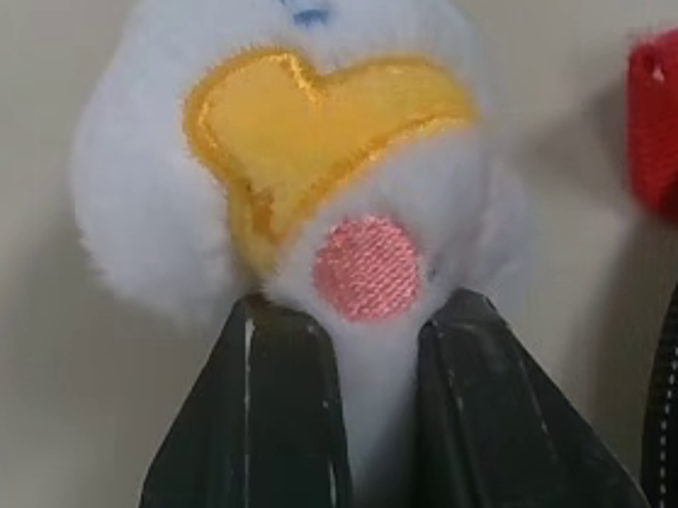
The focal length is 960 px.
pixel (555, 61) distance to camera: 0.14 m
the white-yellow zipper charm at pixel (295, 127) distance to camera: 0.09 m
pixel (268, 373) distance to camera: 0.08 m
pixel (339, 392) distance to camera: 0.08 m
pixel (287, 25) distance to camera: 0.09 m
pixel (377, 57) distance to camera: 0.09 m
